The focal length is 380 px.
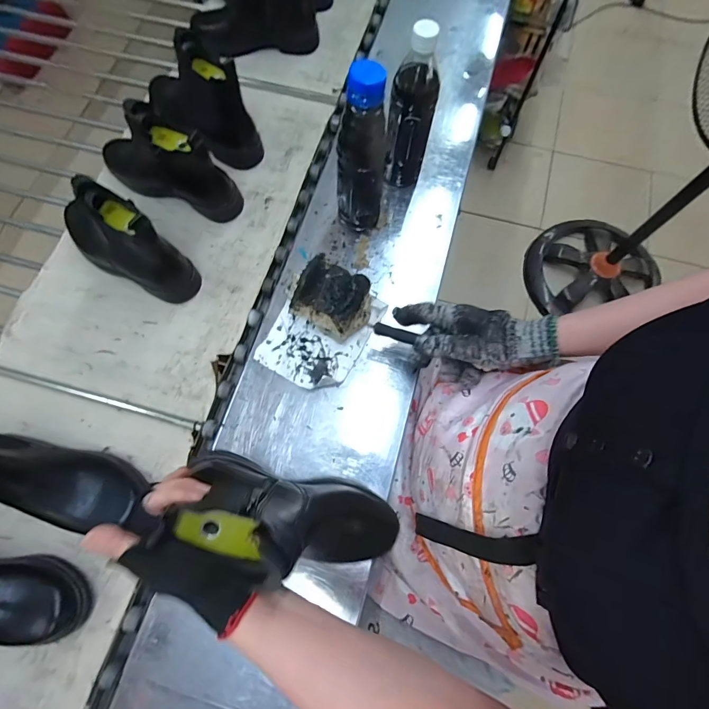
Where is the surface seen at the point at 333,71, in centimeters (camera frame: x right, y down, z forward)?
(-4.1, -54.9, 74.1)

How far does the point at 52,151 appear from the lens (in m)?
0.680

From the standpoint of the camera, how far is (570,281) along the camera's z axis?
52.34 inches

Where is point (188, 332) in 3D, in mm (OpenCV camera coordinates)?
(-245, -32, 562)

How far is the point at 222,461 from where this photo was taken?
15.60 inches

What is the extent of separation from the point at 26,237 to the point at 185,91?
352 mm

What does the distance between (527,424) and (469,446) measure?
0.214ft

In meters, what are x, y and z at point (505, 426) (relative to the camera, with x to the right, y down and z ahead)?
(0.147, 0.070, 0.371)

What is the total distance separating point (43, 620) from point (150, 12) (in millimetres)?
1085

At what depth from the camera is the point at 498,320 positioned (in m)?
0.415

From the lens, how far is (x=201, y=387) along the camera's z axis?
1.777 feet

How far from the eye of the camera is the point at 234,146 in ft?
2.041

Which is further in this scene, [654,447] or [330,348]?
[330,348]

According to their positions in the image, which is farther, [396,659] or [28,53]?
[28,53]

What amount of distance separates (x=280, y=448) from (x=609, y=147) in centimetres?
169.5

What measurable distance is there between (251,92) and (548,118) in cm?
117.5

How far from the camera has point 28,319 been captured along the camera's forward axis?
56.7 centimetres

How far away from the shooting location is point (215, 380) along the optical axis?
546mm

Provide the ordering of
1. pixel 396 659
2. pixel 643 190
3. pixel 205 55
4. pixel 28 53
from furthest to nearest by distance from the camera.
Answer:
1. pixel 643 190
2. pixel 28 53
3. pixel 205 55
4. pixel 396 659

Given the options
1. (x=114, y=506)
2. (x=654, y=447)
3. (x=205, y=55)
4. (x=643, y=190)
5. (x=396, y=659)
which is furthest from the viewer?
(x=643, y=190)

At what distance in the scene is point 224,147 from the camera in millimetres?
627

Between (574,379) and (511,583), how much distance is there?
0.638 feet

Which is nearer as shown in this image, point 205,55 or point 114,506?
point 114,506
